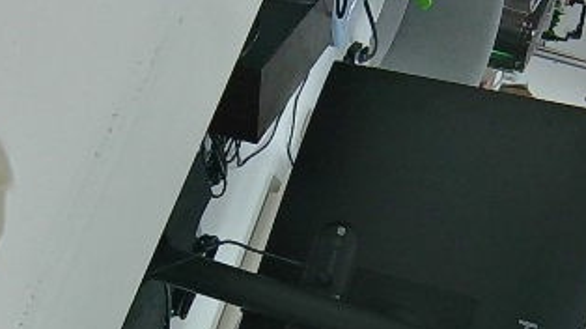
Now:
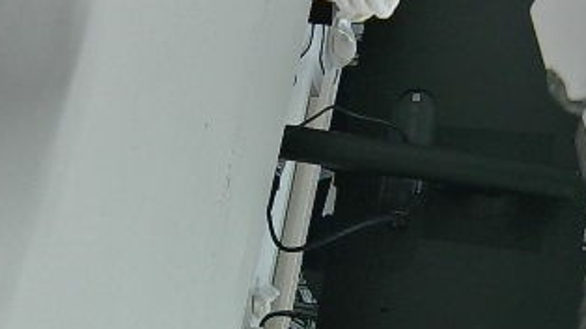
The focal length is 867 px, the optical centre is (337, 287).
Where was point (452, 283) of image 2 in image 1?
out of view
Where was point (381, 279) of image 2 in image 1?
out of view
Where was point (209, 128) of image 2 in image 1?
out of view
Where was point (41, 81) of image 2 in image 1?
out of view
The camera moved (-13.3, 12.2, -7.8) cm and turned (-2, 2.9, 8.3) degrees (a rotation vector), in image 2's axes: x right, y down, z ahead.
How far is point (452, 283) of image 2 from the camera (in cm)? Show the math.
Match in image 1: out of view, so can't triangulate
Estimated depth ≈ 88.6 cm
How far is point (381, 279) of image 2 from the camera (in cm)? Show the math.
Match in image 1: out of view, so can't triangulate
Estimated depth ≈ 90.7 cm
